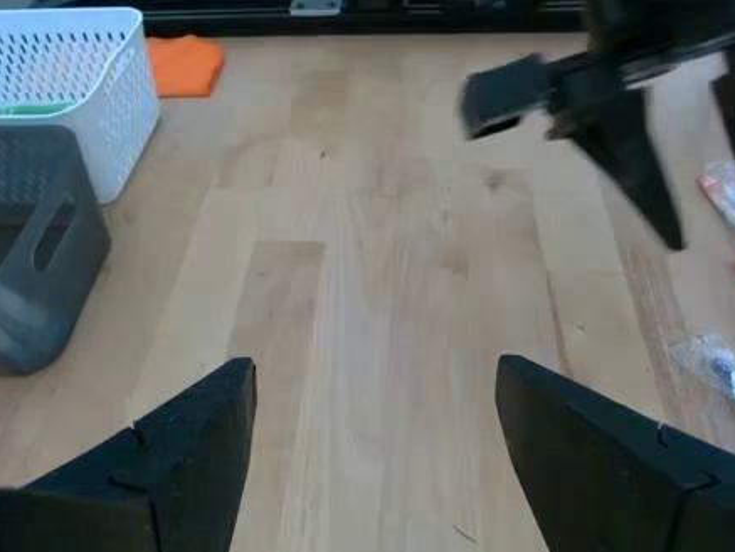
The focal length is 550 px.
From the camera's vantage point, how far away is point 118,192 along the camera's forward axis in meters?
0.395

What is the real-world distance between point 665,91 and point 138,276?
1.443 ft

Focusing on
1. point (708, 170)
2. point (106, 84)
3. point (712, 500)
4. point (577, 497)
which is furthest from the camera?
point (708, 170)

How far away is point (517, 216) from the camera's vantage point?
0.378 metres

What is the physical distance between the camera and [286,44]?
0.537 metres

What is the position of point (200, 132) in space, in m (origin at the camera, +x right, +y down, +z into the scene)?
(-0.140, -0.121, 0.448)

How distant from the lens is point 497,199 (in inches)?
15.32

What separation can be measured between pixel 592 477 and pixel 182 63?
21.09 inches

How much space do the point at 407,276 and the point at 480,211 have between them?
7.8 centimetres

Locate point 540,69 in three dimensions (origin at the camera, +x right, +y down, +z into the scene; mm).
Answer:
(70, -84, 227)

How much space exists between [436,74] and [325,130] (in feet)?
0.408

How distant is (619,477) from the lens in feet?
0.234

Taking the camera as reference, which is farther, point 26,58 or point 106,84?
point 26,58

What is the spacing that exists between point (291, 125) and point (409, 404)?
26.5cm

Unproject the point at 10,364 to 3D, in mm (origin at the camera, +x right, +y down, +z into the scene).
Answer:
(-201, 50, 289)

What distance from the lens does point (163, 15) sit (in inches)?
21.73

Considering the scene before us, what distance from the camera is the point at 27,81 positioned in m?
0.456

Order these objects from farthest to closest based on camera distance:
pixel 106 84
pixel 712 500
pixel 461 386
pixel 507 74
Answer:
pixel 106 84
pixel 461 386
pixel 507 74
pixel 712 500

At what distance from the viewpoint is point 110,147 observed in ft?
1.218

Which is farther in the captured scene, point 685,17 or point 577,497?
point 685,17

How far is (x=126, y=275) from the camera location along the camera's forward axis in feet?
1.146

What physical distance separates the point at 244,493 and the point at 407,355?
0.114 metres
